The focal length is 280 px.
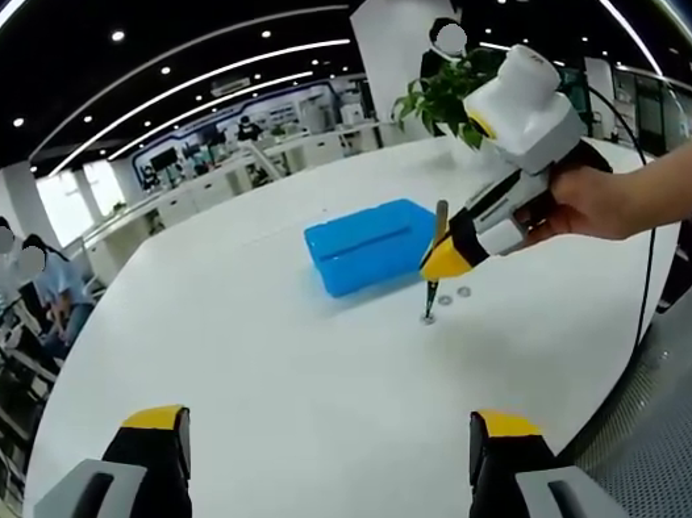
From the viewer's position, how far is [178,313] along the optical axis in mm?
396

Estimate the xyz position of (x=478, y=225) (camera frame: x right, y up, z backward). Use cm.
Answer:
(9.7, 2.5, -18.7)

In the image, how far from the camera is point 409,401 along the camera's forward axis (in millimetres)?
199

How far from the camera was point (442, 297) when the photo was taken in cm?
29.5

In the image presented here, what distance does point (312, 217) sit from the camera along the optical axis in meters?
0.601

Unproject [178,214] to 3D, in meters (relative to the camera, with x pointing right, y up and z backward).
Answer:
(-1.591, 0.444, -2.289)

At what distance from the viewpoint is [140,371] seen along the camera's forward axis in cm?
28.9

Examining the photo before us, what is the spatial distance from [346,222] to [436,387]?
0.276 metres

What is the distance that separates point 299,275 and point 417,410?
10.51 inches

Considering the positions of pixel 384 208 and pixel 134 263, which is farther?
pixel 134 263

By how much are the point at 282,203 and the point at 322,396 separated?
0.639 meters

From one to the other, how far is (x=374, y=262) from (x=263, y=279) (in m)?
0.190

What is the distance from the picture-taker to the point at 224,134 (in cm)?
456.3

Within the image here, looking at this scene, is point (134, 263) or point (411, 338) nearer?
point (411, 338)

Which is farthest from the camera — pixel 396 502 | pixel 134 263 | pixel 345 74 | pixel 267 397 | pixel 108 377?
pixel 345 74

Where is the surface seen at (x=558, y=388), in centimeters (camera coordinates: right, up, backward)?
(17.7, -10.2, -16.1)

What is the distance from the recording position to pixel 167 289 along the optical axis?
1.597 feet

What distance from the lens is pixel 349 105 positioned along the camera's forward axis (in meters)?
2.957

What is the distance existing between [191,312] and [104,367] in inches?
7.87

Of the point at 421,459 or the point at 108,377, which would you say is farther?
the point at 108,377

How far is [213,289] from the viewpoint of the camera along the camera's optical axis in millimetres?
433

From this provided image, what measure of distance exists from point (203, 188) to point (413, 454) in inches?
104.77

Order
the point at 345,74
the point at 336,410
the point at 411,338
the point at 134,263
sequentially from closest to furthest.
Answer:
1. the point at 336,410
2. the point at 411,338
3. the point at 134,263
4. the point at 345,74
